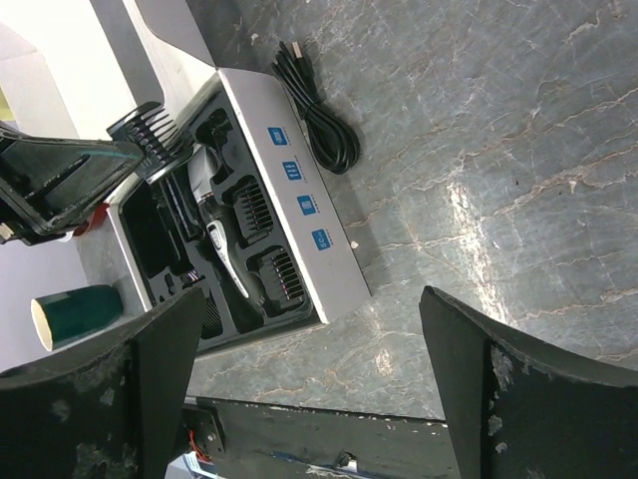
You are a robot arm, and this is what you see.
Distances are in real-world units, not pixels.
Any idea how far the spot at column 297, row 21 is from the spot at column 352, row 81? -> Approx. 0.073m
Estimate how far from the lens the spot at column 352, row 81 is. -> Approx. 0.290m
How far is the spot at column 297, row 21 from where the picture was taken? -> Approx. 0.310m
